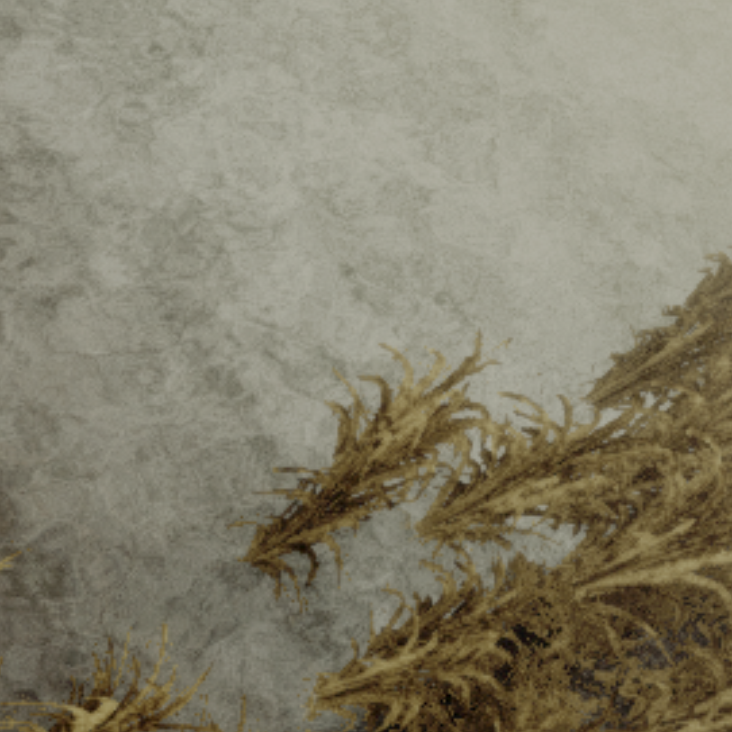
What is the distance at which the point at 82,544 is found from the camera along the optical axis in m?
4.94

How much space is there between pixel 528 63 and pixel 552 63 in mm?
446

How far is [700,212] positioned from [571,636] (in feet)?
21.4

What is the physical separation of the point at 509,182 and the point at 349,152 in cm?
196

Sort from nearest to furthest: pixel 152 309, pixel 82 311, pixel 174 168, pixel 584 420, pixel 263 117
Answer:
pixel 82 311
pixel 152 309
pixel 174 168
pixel 263 117
pixel 584 420

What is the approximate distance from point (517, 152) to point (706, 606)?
16.3 ft

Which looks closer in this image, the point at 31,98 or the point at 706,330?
the point at 31,98

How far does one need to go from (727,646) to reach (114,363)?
14.4 ft

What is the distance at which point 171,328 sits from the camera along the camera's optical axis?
6093 mm

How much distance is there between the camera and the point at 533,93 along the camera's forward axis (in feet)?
34.3

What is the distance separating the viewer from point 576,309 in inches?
354

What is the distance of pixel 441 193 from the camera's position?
866cm

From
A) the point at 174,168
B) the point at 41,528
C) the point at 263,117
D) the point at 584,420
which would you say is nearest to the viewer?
the point at 41,528

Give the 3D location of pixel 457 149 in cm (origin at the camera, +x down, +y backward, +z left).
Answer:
(-207, -913, -77)

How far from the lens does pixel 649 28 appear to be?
507 inches

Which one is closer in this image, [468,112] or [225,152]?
[225,152]

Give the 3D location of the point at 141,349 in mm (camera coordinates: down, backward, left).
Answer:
(-107, -5853, 1589)

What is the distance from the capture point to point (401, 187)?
835 cm

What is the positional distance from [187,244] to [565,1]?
24.2 ft

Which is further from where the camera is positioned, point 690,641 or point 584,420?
point 584,420

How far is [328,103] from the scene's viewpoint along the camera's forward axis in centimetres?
831

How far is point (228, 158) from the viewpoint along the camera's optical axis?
724cm

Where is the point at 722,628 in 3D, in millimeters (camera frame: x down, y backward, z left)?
(1963, -6910, -2501)
